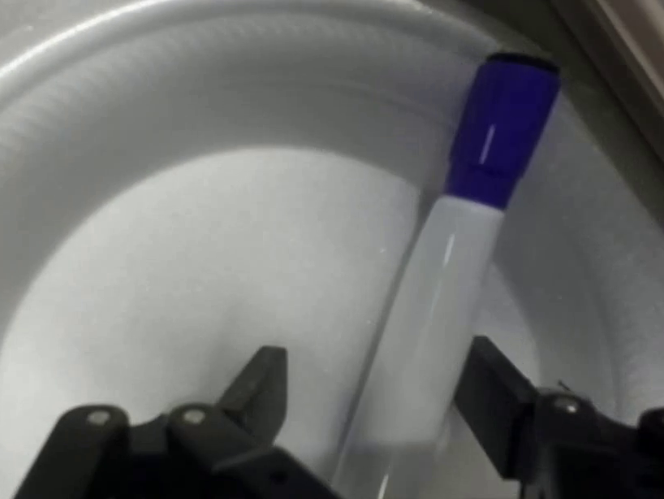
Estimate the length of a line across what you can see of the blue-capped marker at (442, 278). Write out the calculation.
Real size ≈ 2.0 cm
Edge pixels: (406, 265), (480, 292)
Size in pixels = √((480 - 406)² + (292 - 265)²) = 79 px
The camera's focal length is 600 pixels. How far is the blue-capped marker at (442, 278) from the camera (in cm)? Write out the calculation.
Distance from the camera = focal length · real size / size in pixels = 600 · 2.0 / 79 = 15.2 cm
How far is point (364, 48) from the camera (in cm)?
14.7
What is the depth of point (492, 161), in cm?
14.2
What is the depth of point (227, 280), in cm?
15.9
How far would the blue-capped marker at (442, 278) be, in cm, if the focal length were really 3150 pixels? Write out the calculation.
Distance from the camera = focal length · real size / size in pixels = 3150 · 2.0 / 79 = 79.7 cm
